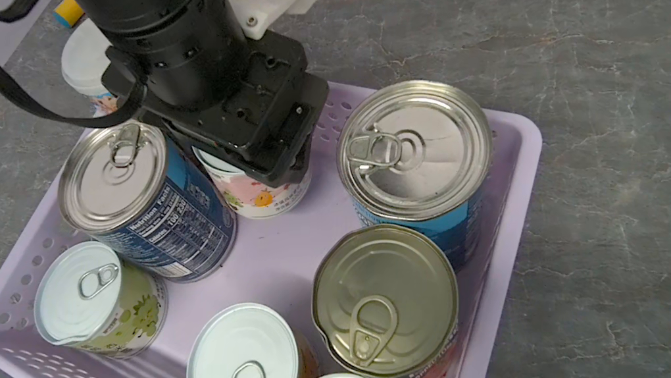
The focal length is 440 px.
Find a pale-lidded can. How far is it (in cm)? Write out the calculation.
Pixel: (383, 293)
Opposite edges: (312, 304), (458, 312)
Apparent span = √((458 − 312)² + (312 − 304)²) = 146 px
Real span ≈ 7.2 cm
Depth = focal length × real span / apparent span = 440 × 7.2 / 146 = 21.7 cm
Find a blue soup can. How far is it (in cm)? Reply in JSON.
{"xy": [137, 197], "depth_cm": 28.7}
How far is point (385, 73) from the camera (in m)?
0.413
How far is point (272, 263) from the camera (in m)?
0.366
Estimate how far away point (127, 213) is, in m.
0.284
